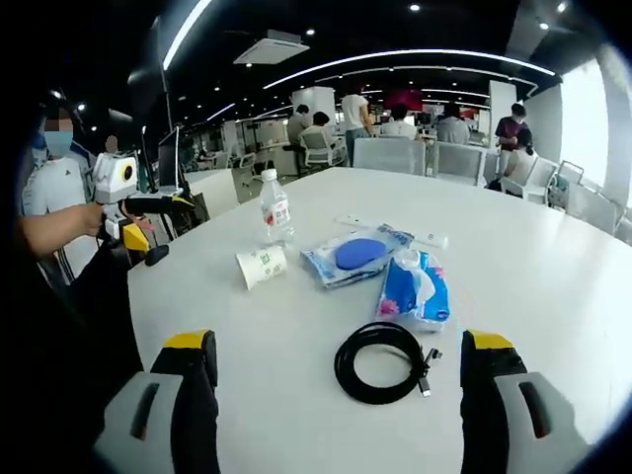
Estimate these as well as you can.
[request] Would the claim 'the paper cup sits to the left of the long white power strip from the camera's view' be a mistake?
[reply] no
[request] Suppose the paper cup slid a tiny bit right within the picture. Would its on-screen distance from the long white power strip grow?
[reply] no
